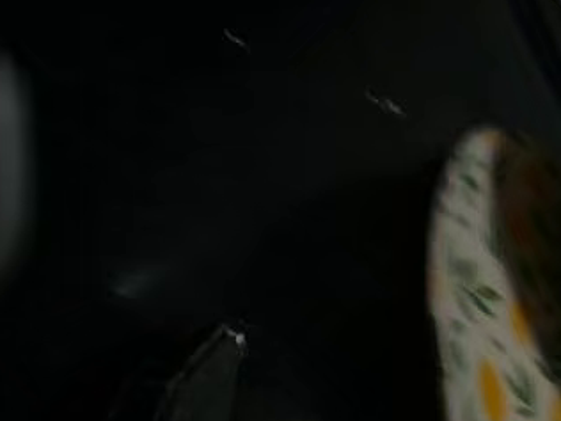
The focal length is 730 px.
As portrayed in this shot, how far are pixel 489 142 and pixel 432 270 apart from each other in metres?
0.07

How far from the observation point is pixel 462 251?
0.20m

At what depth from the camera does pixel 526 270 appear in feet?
0.70

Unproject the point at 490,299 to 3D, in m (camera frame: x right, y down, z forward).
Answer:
(0.060, 0.025, 0.198)

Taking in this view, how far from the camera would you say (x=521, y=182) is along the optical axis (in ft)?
0.76

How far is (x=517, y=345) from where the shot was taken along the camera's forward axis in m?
0.20

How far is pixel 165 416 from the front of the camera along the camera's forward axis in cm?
7.8

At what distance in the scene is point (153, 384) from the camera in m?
0.08

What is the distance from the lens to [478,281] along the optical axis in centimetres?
19.7

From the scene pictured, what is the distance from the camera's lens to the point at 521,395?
18.8 cm

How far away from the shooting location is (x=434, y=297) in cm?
18.2

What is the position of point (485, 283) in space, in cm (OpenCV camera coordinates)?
(5.8, 2.1, 19.9)

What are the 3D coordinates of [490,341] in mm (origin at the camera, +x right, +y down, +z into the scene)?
(57, 36, 190)
